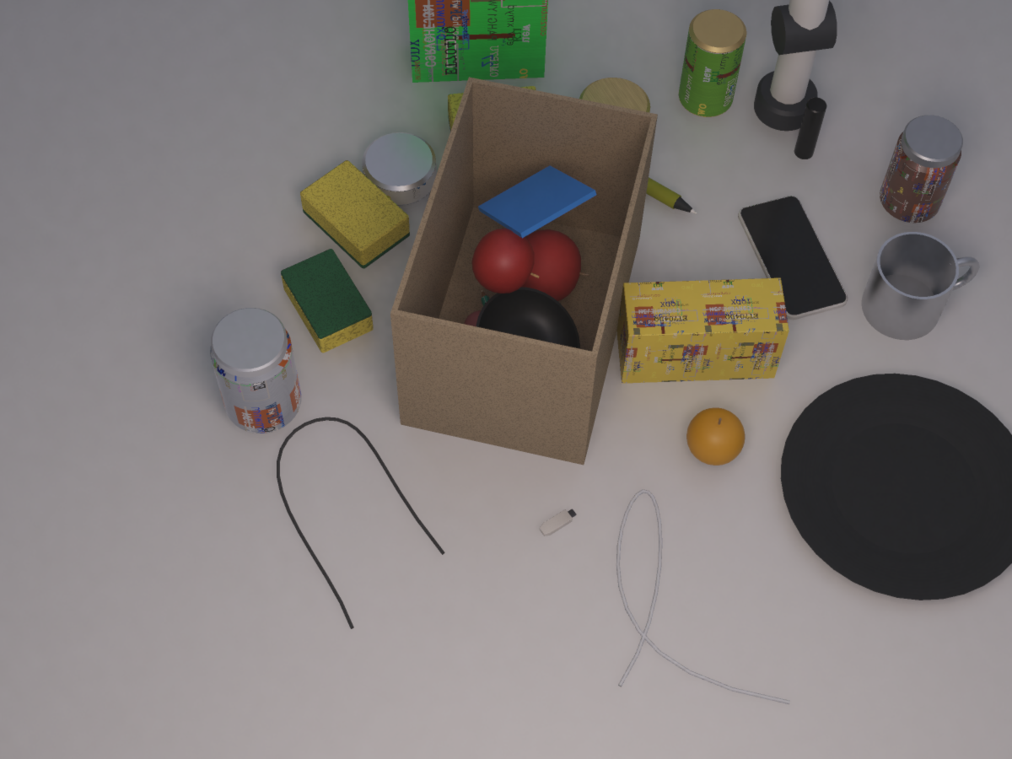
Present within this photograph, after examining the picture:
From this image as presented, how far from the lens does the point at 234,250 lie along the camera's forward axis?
1.828 meters

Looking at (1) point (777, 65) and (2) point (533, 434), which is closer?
(2) point (533, 434)

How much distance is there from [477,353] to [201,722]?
0.443 m

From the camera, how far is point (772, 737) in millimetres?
1551

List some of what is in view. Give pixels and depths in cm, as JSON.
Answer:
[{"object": "phone", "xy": [793, 256], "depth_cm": 182.4}, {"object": "plug", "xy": [557, 522], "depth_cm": 165.4}]

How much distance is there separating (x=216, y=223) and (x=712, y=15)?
617 mm

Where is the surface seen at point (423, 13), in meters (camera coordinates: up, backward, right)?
(0.421, -1.851, -0.094)

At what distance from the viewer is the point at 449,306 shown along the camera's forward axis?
1.790m

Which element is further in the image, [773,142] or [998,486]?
[773,142]

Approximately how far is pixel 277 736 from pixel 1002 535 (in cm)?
75.6

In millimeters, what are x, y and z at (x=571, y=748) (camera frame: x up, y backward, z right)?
(-353, -1544, 63)

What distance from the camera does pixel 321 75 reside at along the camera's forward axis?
1959mm

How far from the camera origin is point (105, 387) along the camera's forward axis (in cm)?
173.6

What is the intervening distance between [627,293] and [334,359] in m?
0.329

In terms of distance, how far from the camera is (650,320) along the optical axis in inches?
65.79

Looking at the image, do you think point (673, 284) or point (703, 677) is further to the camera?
point (673, 284)

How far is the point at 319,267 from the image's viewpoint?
1775mm

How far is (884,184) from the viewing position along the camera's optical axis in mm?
1849
